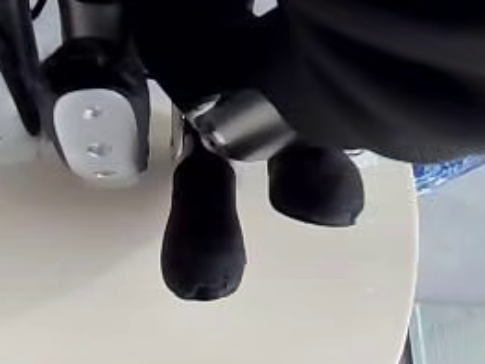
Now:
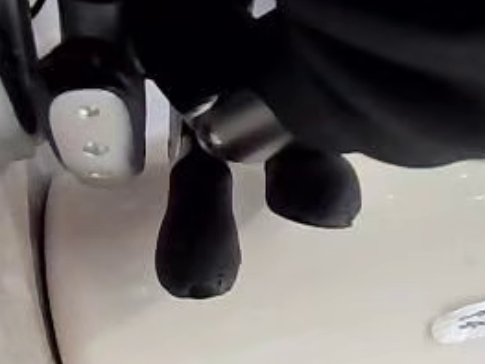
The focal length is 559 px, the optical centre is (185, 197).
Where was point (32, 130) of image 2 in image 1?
on the gripper
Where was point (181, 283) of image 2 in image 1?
on the gripper
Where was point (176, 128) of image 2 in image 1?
on the gripper
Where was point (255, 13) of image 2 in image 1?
on the gripper
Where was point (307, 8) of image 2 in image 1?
on the gripper
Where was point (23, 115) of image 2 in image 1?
on the gripper
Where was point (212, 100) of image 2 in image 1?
on the gripper
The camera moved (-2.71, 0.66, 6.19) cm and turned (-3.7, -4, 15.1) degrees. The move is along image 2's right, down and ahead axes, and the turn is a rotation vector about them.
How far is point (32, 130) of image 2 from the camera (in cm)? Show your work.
Match in image 1: it moves with the camera, so can't triangulate
Depth ~ 10.9 cm
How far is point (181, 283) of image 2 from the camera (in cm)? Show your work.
Match in image 1: it moves with the camera, so can't triangulate
Depth ~ 10.4 cm
